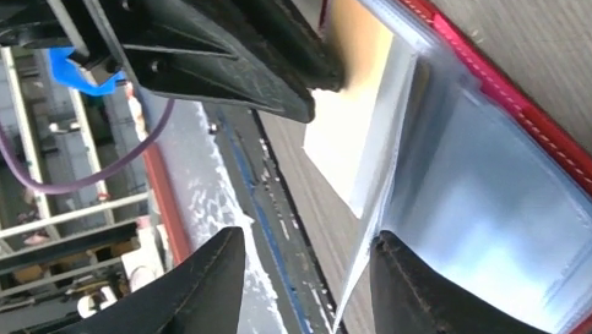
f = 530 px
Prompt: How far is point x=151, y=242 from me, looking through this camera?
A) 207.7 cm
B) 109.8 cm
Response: B)

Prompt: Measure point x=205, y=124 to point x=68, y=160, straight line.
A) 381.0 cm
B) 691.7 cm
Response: A)

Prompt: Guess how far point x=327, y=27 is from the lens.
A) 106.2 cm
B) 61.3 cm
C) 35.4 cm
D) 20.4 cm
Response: D)

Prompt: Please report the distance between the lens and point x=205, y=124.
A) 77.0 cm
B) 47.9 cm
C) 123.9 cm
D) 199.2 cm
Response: B)

